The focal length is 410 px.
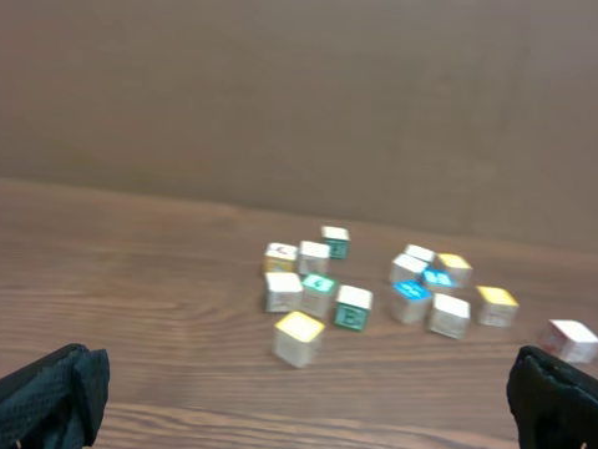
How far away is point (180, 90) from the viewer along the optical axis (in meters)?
0.575

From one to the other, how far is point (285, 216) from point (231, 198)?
0.094 metres

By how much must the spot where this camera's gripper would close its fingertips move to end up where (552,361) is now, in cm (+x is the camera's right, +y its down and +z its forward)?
(5.4, -0.6, -1.2)

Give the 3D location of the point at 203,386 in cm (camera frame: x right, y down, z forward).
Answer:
(-7.5, 12.7, 31.6)

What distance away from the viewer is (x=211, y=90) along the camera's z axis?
0.574m

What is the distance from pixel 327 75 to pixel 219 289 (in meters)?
0.329

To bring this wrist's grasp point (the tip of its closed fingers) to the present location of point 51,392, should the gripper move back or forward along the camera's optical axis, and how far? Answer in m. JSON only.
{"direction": "back", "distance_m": 0.018}

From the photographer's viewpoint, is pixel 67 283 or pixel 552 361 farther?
pixel 67 283

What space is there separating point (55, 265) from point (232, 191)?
0.280 metres

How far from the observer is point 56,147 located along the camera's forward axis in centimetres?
62.0

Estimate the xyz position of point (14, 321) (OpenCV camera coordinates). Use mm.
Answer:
(-249, 84, 347)

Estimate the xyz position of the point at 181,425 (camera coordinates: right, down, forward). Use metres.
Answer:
(-0.083, 0.142, 0.283)

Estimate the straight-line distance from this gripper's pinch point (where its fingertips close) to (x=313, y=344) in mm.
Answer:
265

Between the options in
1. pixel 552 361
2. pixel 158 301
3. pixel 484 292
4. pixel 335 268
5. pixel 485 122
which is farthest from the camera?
pixel 485 122

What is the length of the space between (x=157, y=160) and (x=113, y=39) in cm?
17.5

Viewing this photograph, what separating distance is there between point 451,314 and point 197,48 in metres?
0.463

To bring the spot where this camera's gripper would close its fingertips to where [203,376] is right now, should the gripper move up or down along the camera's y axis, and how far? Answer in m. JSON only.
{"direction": "down", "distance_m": 0.089}

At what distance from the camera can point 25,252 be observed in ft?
1.439

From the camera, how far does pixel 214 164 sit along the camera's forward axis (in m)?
0.621

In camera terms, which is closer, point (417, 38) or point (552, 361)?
point (552, 361)

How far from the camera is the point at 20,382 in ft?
0.236

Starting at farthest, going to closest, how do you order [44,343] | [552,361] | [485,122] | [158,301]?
[485,122] → [158,301] → [44,343] → [552,361]

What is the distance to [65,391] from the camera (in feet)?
0.268

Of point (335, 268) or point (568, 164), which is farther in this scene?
point (568, 164)

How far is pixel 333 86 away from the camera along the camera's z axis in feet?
1.865

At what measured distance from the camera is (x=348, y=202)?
2.117ft

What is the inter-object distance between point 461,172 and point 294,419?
467 mm
